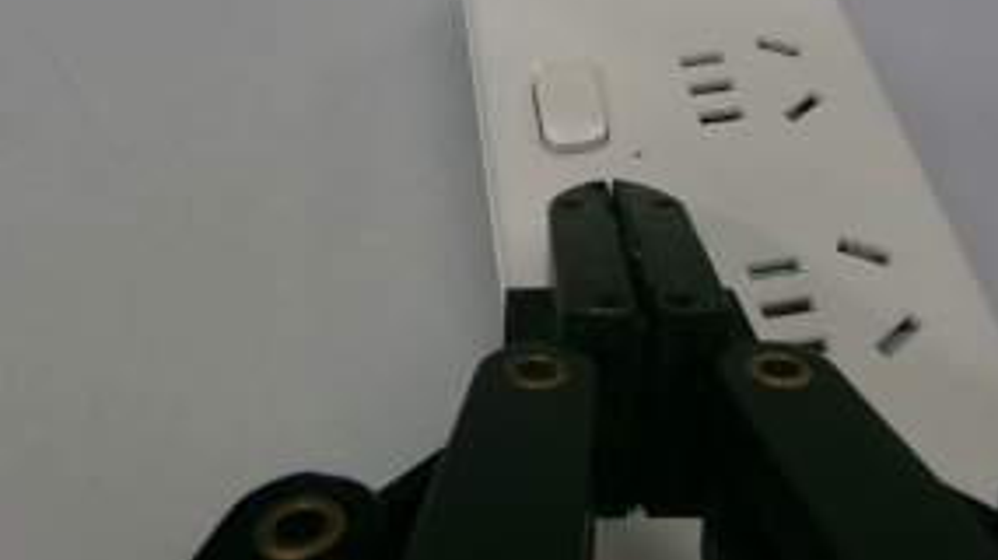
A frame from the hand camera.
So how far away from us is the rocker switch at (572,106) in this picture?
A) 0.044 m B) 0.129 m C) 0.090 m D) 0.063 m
B
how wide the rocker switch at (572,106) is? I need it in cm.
1.1 cm.
